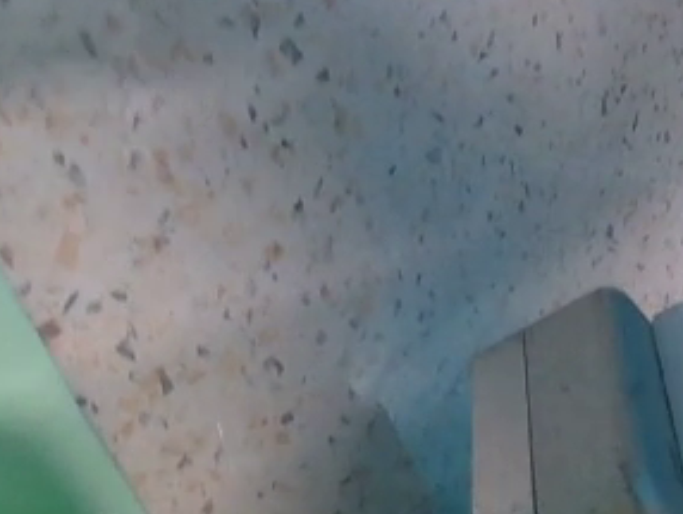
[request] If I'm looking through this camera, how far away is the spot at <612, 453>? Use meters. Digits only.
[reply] 0.102
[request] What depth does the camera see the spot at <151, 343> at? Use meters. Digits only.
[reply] 0.143
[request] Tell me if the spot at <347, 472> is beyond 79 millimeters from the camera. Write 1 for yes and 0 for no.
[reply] 1
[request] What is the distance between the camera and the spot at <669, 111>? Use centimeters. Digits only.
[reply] 24.7
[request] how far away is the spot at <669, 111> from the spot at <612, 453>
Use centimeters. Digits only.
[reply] 16.7
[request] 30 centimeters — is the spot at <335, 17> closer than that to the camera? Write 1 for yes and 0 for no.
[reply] 1
